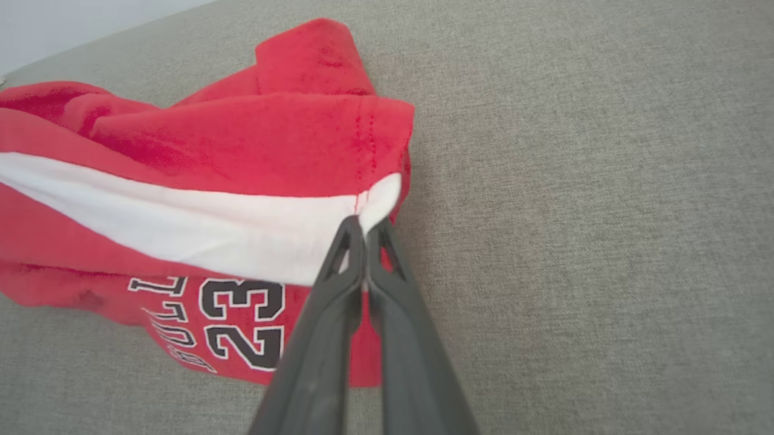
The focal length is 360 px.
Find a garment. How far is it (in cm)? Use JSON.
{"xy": [150, 215], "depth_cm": 15.7}
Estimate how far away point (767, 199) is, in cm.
13.1
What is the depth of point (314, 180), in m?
0.154
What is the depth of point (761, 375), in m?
0.109
